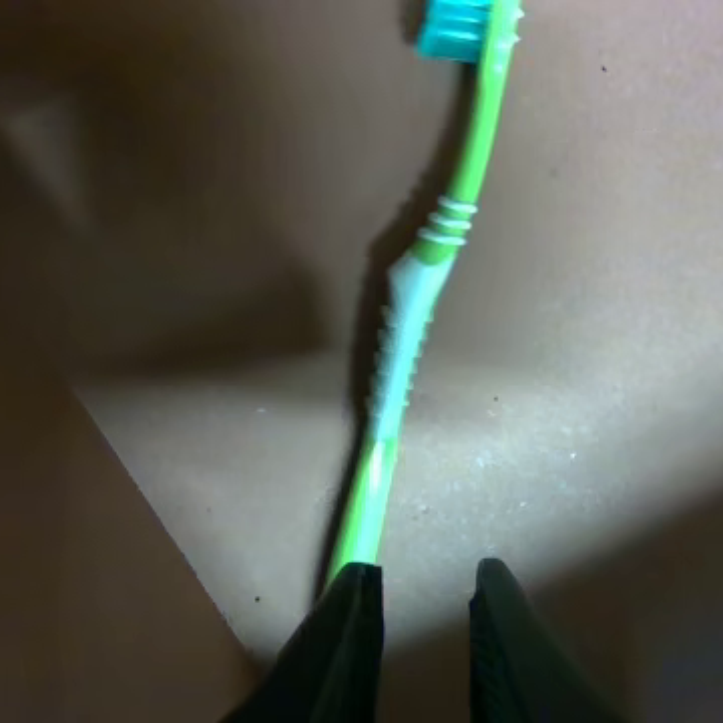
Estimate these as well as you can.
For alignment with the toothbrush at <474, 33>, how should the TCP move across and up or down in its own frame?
right 13 millimetres, then up 74 millimetres
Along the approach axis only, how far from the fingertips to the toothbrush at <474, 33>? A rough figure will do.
72 millimetres
